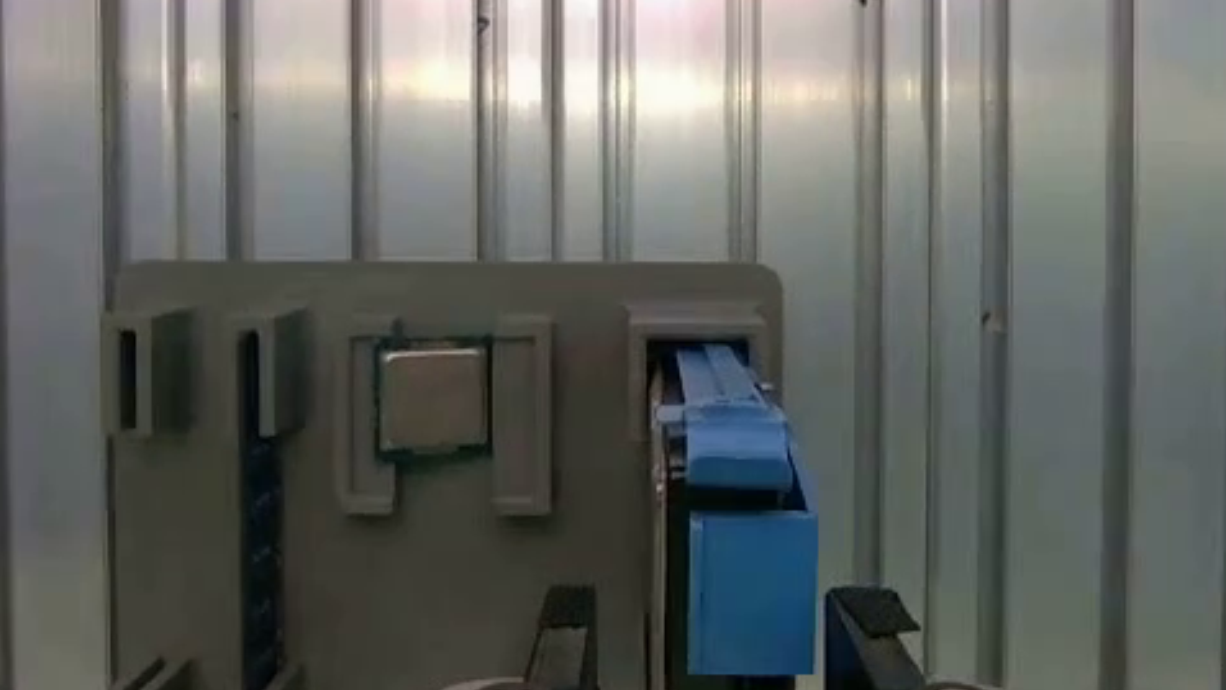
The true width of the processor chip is 3.3 centimeters.
